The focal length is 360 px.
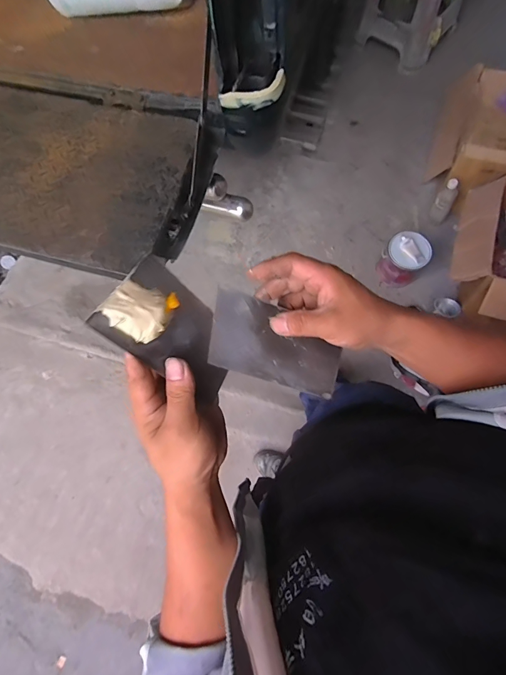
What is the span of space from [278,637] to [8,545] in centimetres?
153.6

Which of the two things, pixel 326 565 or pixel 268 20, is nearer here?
pixel 326 565

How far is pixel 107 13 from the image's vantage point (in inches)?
39.79

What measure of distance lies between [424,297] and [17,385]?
1.691m

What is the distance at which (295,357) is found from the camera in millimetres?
349

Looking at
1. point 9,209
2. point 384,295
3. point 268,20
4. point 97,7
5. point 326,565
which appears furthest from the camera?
point 384,295

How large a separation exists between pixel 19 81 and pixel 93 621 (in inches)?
70.35

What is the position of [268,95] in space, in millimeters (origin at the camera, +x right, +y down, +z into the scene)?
(36, -564, 837)

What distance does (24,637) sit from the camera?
1.283 m

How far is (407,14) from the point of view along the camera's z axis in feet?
6.706

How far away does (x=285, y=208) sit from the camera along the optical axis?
1569mm

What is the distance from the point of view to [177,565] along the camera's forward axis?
0.307 m

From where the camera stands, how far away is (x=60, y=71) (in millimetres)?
1025

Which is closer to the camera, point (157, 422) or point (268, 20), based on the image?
point (157, 422)

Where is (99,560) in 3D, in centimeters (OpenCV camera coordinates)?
(-55.4, 80.2, 129.4)

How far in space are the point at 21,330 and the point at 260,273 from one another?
1544 mm

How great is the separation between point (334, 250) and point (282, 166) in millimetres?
538

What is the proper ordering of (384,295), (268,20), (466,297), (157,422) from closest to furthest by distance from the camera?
(157,422), (268,20), (466,297), (384,295)

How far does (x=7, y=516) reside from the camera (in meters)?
1.347

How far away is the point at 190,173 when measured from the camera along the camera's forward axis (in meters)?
0.846

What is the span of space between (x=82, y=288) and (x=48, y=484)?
2.640 feet

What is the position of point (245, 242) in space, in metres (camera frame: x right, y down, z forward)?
(-0.034, -0.413, 1.555)
